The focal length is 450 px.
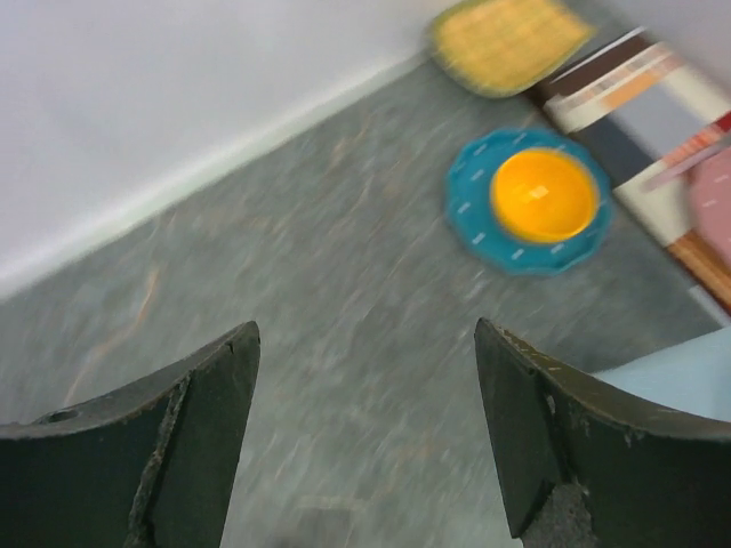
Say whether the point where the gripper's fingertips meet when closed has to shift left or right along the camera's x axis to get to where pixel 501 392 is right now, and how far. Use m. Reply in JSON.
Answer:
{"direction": "right", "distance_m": 0.036}

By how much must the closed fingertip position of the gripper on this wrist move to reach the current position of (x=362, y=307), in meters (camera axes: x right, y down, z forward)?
(-0.009, 0.018, 0.360)

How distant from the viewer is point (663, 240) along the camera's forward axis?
538mm

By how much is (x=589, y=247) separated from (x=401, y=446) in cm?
31.3

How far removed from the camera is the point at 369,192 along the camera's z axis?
1.839ft

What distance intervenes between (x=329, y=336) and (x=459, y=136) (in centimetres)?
31.5

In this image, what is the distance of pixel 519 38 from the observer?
2.096ft

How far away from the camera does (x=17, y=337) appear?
490mm

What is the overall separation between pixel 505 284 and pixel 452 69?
0.30 m

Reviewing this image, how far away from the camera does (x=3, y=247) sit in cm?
49.3

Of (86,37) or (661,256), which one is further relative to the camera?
(661,256)

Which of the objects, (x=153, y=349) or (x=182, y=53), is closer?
(x=182, y=53)

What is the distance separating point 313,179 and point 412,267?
17.0 cm

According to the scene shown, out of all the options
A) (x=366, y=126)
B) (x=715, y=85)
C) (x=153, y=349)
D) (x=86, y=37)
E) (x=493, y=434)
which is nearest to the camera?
(x=493, y=434)

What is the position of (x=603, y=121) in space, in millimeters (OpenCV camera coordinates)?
(315, -209, 603)

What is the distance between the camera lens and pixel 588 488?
0.07 metres

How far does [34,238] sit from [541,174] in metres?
0.59

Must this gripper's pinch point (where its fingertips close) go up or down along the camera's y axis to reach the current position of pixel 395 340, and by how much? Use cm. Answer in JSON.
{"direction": "down", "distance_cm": 5.3}

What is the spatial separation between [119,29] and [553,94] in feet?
1.69

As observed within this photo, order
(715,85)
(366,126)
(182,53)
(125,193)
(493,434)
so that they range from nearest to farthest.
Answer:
(493,434), (182,53), (125,193), (366,126), (715,85)

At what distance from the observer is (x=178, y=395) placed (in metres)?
0.09

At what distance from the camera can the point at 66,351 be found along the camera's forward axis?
19.11 inches

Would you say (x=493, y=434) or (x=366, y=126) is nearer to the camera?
(x=493, y=434)

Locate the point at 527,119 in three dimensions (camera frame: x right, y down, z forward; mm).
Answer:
(211, -212, 605)

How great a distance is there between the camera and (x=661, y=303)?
51.6cm

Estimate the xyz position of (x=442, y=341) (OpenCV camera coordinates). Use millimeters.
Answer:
(78, 73, 496)

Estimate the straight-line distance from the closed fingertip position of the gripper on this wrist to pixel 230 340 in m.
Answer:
0.05
